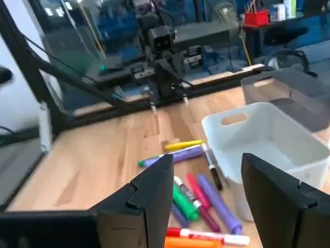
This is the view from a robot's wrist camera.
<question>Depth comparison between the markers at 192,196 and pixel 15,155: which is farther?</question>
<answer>pixel 15,155</answer>
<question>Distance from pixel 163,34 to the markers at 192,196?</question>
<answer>approximately 363 millimeters</answer>
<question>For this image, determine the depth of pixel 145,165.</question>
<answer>approximately 453 millimeters</answer>
